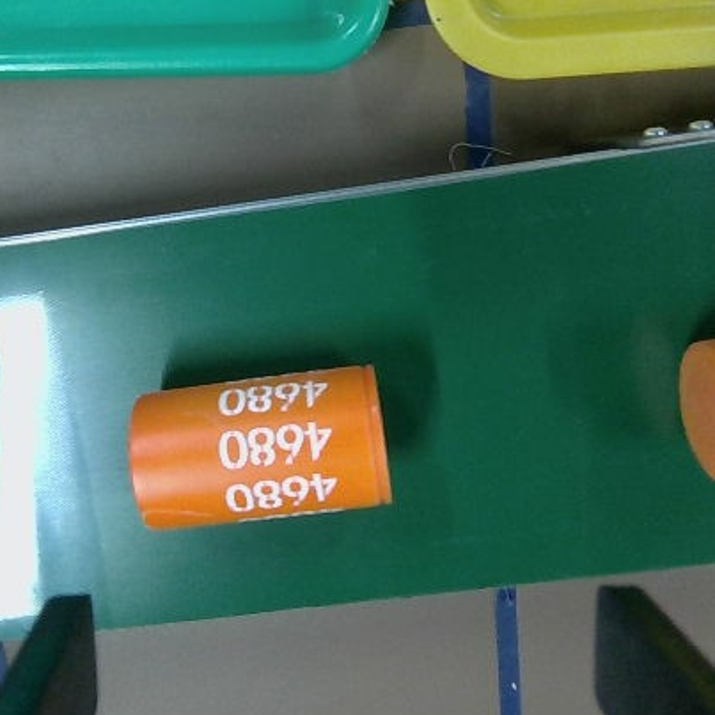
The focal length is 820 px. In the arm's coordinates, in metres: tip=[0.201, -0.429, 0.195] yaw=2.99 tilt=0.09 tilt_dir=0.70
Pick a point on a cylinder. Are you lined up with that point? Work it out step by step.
Cylinder: pixel (288, 444)
Going straight down, the gripper lands at: (336, 457)
Offset right in the image ≈ -0.015 m
Offset up in the image ≈ 0.004 m
Image right, in the arm's axes = (cos(yaw), sin(yaw)) = (cos(2.99), sin(2.99)) = (-0.989, 0.151)
Image up, in the arm's axes = (-sin(yaw), cos(yaw)) = (-0.151, -0.989)
Move = offset right * image right + offset up * image up = -0.015 * (-0.989, 0.151) + 0.004 * (-0.151, -0.989) = (0.014, -0.006) m
New position = tip + move = (0.201, -0.429) + (0.014, -0.006) = (0.215, -0.435) m
Length of the move = sqrt(0.014^2 + (-0.006)^2) = 0.015 m
Lined up (within 0.02 m)? 0.015 < 0.02, so yes
